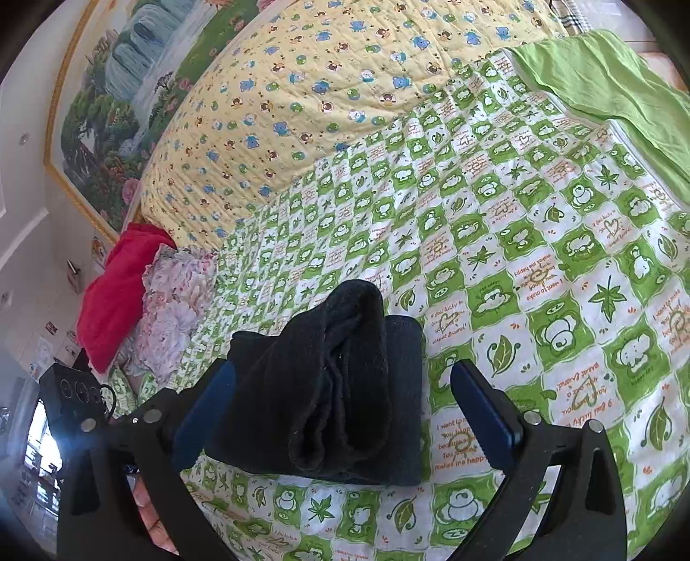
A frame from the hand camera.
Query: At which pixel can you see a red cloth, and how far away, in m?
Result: <117, 294>, 0.588 m
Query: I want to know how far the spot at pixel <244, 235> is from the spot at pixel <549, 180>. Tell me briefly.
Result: They're about 0.693 m apart.
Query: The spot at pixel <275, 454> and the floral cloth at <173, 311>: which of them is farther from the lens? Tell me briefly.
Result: The floral cloth at <173, 311> sits farther back.
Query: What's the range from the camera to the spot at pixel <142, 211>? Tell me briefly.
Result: Around 0.730 m.
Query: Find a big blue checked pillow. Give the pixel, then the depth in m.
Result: The camera can't see the big blue checked pillow from here.
